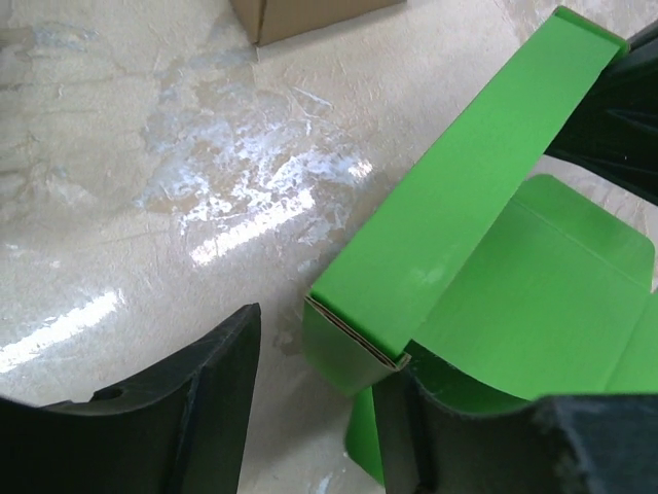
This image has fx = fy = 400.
remaining end effector advance to the box near <270, 21>:
4 in
